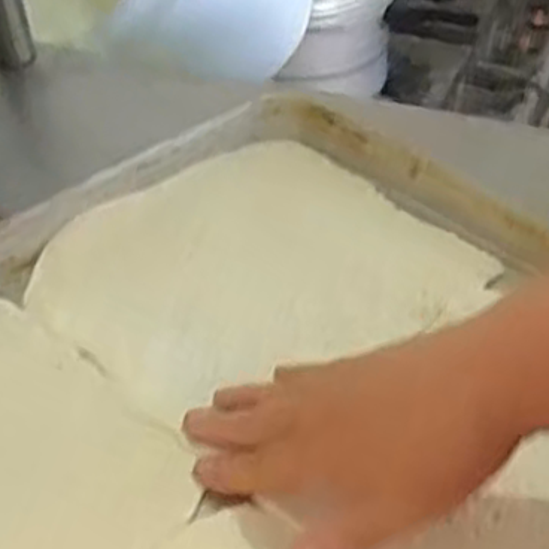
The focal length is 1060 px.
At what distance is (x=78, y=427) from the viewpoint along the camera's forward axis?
1.616ft

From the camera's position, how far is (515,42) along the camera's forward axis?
78.36 inches

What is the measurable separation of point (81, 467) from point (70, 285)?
0.389 feet

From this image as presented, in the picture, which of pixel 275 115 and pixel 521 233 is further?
pixel 275 115

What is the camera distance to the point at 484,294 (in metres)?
0.535

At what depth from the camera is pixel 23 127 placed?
3.310 ft

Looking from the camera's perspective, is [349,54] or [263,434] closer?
[263,434]

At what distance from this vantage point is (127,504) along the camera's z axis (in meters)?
0.460

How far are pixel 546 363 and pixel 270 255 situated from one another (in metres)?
0.240

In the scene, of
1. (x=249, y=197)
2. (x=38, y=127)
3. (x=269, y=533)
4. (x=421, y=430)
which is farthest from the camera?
(x=38, y=127)

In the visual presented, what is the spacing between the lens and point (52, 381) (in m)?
0.515

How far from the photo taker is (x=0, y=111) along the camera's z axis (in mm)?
1010

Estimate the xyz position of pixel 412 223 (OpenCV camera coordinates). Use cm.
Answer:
(7.8, -2.9, 59.1)

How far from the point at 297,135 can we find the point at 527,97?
1.312m

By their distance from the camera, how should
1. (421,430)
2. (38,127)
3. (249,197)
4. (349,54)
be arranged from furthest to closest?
(349,54)
(38,127)
(249,197)
(421,430)

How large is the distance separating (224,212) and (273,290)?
0.065 metres

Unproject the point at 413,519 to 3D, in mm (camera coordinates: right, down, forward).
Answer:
(52, 91, 386)

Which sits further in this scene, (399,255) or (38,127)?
(38,127)

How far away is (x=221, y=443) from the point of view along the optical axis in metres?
0.468

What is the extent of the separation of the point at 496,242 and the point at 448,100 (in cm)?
118.2

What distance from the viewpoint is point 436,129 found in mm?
910

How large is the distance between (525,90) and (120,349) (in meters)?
1.489

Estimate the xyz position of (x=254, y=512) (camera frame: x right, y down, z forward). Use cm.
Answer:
(-0.8, 10.1, 44.6)
